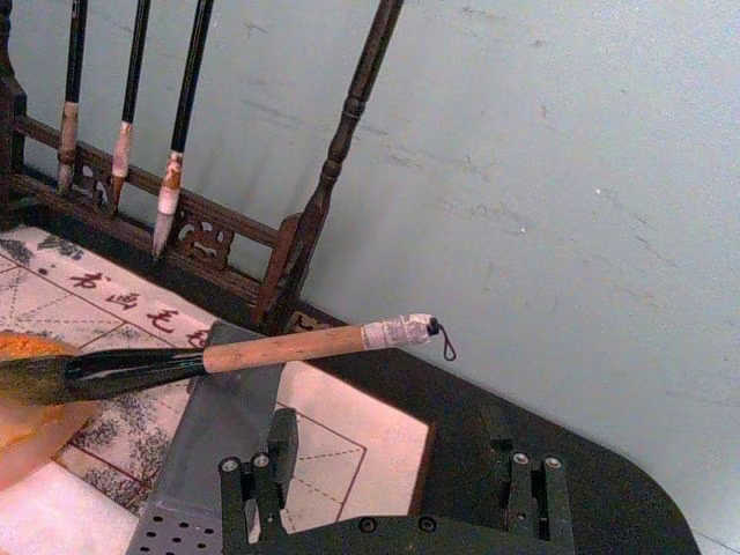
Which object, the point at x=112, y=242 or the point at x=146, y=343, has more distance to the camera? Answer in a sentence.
Seen from the camera, of the point at x=112, y=242 and the point at x=146, y=343 the further one is the point at x=112, y=242.
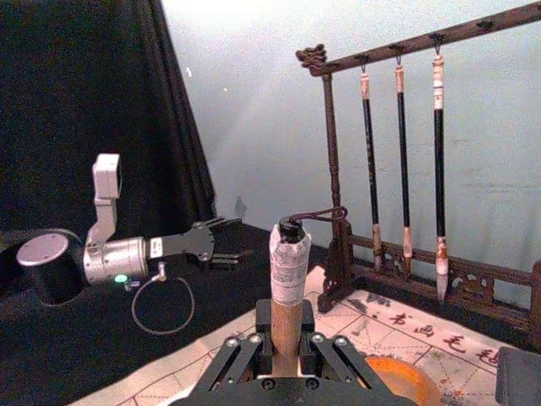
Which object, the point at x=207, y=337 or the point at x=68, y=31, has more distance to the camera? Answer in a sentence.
Seen from the camera, of the point at x=207, y=337 and the point at x=68, y=31 the further one is the point at x=68, y=31.
